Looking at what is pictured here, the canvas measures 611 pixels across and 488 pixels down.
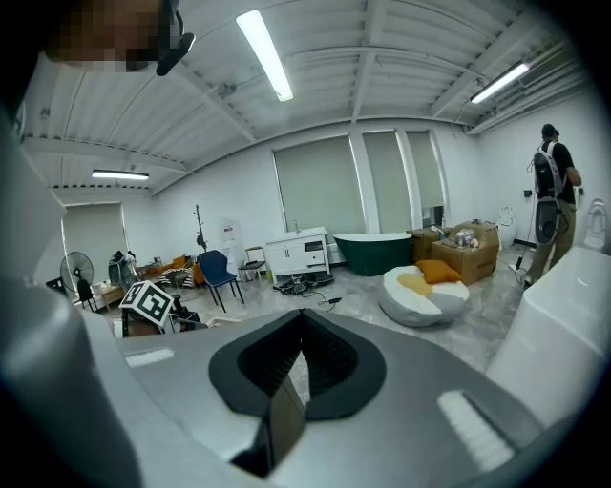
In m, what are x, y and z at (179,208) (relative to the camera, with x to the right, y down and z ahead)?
(-3.202, -0.773, 3.081)

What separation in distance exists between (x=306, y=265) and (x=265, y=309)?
0.916 meters

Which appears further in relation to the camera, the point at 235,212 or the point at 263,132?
the point at 235,212

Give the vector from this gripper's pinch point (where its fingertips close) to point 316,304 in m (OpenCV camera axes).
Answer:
(0.185, 0.743, 1.516)

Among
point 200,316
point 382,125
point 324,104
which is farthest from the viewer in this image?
point 382,125

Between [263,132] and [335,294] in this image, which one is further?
[263,132]

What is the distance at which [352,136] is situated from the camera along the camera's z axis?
229.7cm

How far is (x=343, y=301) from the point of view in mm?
1575

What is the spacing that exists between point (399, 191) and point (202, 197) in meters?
4.191

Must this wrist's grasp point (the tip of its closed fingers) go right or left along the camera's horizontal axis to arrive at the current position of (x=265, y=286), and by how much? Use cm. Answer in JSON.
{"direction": "left", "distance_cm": 60.4}

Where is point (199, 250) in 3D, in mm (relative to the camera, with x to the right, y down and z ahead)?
(-2548, 311, 3160)

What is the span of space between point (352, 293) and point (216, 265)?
6.492 ft

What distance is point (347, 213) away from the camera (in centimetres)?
261.9

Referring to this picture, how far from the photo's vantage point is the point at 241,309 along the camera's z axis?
174.7 cm

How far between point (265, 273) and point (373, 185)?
2746 mm

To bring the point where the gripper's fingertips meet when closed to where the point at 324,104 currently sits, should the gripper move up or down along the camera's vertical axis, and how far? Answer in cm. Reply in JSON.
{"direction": "up", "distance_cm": 225.4}

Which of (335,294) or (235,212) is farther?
(235,212)

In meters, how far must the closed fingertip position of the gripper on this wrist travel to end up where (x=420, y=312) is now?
1.313

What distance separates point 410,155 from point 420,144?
475 millimetres

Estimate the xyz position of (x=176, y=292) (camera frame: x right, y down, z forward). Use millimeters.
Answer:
(-2741, 1195, 2467)

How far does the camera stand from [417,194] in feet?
7.280

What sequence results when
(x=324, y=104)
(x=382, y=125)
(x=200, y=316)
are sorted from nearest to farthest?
1. (x=200, y=316)
2. (x=324, y=104)
3. (x=382, y=125)

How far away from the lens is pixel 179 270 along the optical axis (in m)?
2.840

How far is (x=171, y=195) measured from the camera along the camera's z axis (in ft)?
10.087

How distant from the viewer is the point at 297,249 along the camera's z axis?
7.388 feet

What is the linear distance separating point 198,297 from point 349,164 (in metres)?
3.682

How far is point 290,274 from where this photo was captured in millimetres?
2338
